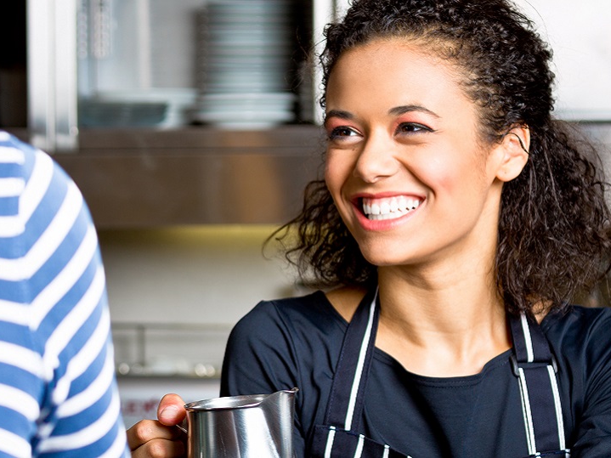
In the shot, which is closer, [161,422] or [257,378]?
[161,422]

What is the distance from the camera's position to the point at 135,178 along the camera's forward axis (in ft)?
5.98

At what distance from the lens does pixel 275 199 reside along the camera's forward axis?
181 cm

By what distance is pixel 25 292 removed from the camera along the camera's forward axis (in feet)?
1.70

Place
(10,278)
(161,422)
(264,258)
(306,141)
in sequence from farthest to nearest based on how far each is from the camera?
(264,258)
(306,141)
(161,422)
(10,278)

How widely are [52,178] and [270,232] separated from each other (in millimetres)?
1692

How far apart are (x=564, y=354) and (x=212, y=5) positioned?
1.03 meters

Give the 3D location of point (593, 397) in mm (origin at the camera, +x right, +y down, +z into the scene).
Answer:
(295, 173, 1104)

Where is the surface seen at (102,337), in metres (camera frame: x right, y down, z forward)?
(-0.11, 0.06, 0.58)

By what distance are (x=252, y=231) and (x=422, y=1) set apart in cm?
114

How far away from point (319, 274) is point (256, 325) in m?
0.23

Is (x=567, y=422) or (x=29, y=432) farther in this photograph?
(x=567, y=422)

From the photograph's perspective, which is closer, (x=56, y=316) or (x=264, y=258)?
(x=56, y=316)

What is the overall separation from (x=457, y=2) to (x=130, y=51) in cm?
97

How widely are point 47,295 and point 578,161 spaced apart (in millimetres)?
922

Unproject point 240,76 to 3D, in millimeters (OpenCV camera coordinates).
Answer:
(-118, -273, 1910)

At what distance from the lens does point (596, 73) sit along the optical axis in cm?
183

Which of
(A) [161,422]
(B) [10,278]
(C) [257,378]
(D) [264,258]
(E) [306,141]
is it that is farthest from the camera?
(D) [264,258]

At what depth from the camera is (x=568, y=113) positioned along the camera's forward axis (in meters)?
1.79

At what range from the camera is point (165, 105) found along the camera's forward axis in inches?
75.2

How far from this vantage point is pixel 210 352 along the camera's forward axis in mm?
2242

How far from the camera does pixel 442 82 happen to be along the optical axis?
1106mm

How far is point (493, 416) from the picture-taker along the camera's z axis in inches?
43.9
